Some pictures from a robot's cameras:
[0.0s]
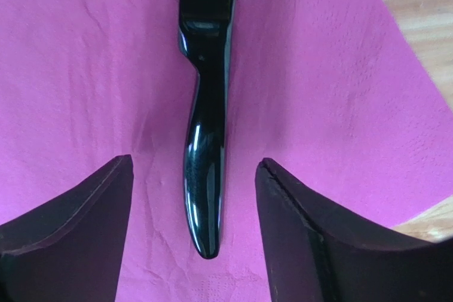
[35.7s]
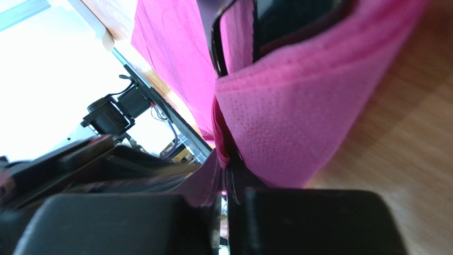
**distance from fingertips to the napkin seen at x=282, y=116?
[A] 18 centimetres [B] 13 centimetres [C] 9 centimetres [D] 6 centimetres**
[C] 9 centimetres

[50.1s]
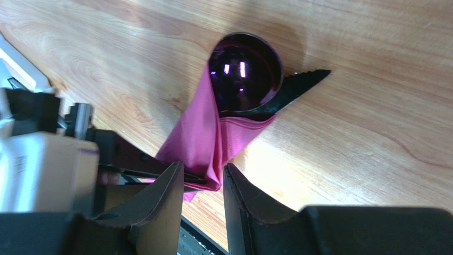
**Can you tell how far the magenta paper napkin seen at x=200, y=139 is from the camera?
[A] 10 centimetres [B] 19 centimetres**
[B] 19 centimetres

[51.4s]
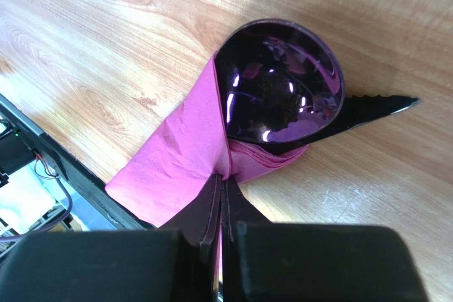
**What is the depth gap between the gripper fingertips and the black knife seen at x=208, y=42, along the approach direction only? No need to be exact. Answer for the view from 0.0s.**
3 centimetres

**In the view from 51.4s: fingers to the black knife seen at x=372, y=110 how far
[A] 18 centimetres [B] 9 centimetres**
[B] 9 centimetres

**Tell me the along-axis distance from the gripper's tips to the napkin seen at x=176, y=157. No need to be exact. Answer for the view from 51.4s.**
1 centimetre

